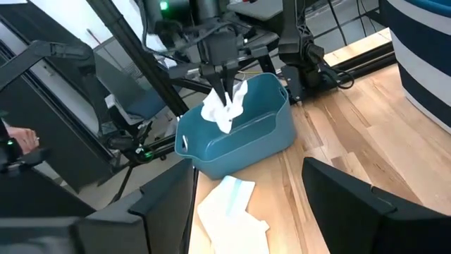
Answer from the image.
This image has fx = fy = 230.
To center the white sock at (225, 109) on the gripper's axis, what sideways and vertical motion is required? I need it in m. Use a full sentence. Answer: To line the gripper up with the white sock at (225, 109) in its own frame, it should move 0.019 m to the left and 0.062 m down.
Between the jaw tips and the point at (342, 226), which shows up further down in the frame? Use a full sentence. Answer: The point at (342, 226) is further down in the frame.
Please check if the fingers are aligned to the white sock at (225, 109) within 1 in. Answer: Nope
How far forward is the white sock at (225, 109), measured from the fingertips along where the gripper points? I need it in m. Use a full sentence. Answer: Along where the gripper points, the separation between its tips and the white sock at (225, 109) is 0.312 m.
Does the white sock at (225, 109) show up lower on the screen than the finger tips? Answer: Nope.
